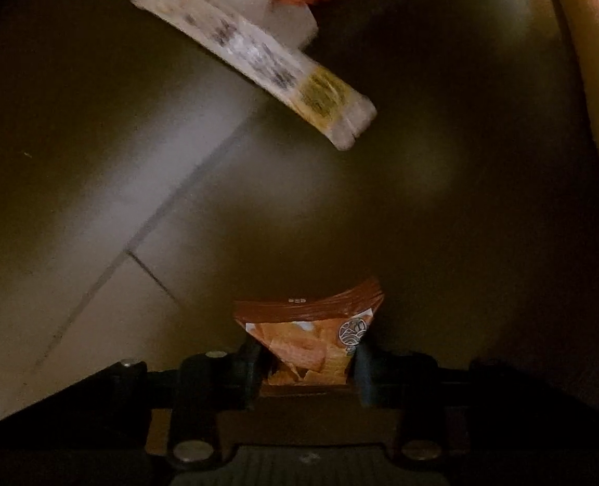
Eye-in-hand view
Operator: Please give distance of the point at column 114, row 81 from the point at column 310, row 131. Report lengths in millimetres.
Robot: 104 mm.
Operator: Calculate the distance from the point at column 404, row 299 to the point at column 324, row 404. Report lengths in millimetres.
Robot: 62 mm.
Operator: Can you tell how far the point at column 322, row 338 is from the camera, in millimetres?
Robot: 120 mm.
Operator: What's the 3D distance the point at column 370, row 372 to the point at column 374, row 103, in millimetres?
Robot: 128 mm.
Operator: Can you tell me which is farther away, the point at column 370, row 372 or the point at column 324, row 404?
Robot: The point at column 324, row 404.
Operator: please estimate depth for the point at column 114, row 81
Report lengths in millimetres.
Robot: 169 mm.
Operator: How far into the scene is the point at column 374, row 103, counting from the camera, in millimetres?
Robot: 178 mm.
